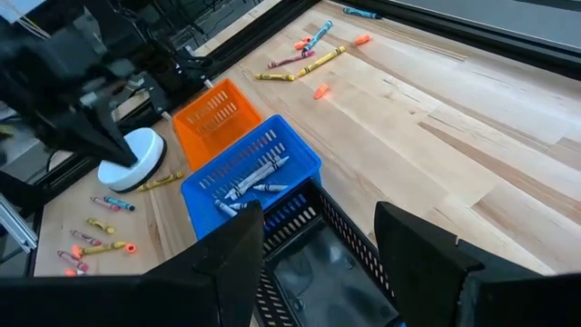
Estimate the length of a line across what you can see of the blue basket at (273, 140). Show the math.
True span ≈ 16.0 cm
Edges: (186, 203), (307, 144)
Span in the image = √((307 - 186)² + (203 - 144)²) = 135 px
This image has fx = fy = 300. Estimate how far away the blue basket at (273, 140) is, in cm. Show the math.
Depth = focal length · true span / span in the image = 300 · 16.0 / 135 = 35.6 cm
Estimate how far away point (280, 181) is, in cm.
38.4
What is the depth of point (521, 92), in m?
0.325
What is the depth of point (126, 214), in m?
0.468
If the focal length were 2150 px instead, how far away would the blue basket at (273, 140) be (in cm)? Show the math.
Depth = focal length · true span / span in the image = 2150 · 16.0 / 135 = 254.8 cm
